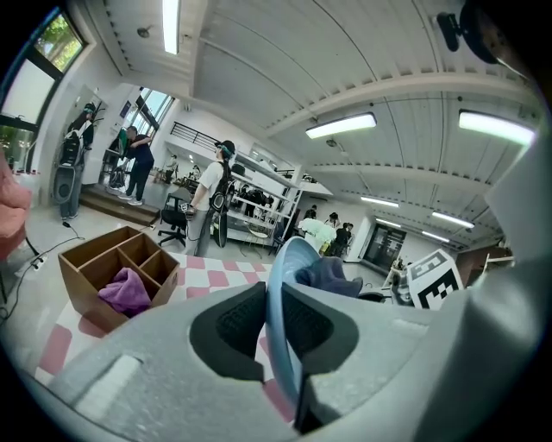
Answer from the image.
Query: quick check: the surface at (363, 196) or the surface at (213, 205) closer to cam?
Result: surface at (213, 205)
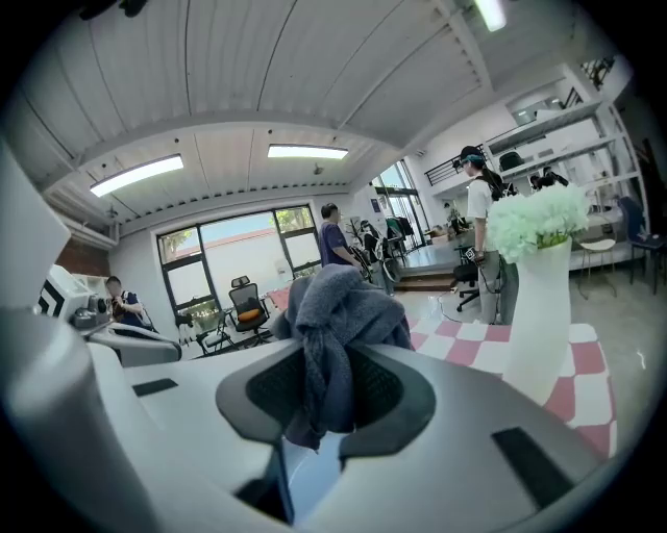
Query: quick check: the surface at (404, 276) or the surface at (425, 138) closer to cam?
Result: surface at (425, 138)
